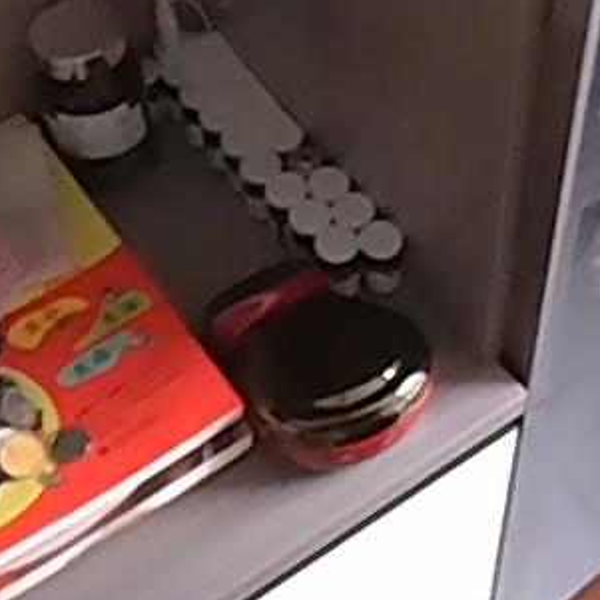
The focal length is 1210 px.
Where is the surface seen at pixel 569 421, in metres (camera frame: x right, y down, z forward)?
(0.385, 0.174, 1.726)

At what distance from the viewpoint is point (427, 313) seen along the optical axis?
612 millimetres

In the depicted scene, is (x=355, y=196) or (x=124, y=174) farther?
(x=124, y=174)

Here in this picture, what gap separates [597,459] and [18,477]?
1341 mm

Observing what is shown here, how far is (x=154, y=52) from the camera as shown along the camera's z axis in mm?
668

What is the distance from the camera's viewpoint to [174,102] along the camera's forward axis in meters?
0.67

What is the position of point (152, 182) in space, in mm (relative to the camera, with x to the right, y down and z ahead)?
(-84, -68, 695)

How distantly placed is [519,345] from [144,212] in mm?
243

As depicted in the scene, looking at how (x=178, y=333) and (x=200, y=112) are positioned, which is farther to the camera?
(x=200, y=112)

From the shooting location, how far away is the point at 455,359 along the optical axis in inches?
23.71

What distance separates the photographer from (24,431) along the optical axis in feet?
1.78

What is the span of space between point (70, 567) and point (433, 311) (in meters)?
0.22

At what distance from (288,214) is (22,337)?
0.474ft

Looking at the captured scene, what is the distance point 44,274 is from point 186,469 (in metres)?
0.12

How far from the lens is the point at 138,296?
583 mm

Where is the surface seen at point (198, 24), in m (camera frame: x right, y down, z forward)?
(-0.056, -0.152, 0.667)

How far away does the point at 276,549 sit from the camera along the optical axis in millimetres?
564

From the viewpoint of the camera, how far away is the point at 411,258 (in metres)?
0.61

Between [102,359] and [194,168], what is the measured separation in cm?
16.1

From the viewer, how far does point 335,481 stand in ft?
1.85
